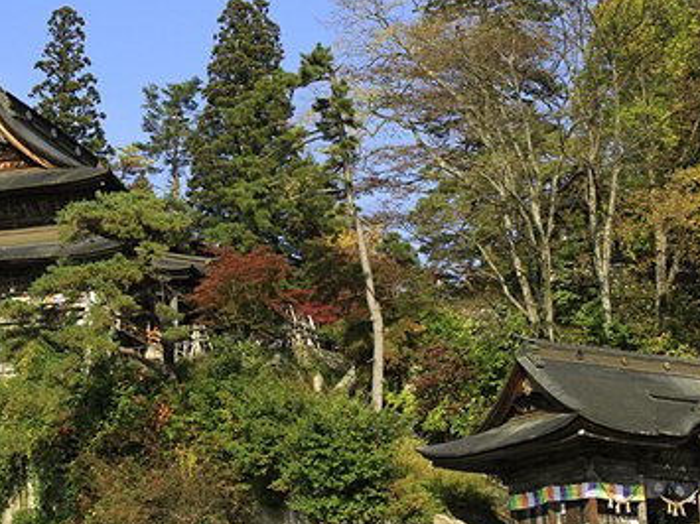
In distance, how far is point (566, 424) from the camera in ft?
87.5

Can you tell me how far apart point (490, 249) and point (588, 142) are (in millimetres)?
5603

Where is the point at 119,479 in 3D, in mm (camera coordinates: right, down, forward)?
(-5240, 4957, 31612)

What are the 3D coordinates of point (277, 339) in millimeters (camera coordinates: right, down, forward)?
(-1988, 2122, 38119)

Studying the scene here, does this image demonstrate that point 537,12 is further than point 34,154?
No

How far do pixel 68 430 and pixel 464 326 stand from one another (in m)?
11.4

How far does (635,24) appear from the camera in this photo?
3502 cm

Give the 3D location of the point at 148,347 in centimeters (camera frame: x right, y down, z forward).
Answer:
(-511, 219, 3539)

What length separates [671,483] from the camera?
2824cm

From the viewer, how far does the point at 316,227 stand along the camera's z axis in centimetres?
4321

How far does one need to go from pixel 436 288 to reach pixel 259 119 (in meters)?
12.8

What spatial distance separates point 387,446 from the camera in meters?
29.1

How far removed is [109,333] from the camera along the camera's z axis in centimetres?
3221

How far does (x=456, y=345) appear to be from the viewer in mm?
37277

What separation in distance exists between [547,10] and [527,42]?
1.08m

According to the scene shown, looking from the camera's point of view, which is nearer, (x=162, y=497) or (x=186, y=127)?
(x=162, y=497)

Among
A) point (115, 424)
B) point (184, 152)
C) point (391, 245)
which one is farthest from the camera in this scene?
point (184, 152)

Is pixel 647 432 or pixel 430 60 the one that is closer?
pixel 647 432

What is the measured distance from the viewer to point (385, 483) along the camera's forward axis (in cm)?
2892

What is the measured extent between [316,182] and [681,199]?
354 inches

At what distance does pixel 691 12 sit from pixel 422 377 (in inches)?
454

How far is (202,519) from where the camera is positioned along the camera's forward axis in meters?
30.8

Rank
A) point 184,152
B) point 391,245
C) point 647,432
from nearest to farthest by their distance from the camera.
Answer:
point 647,432
point 391,245
point 184,152
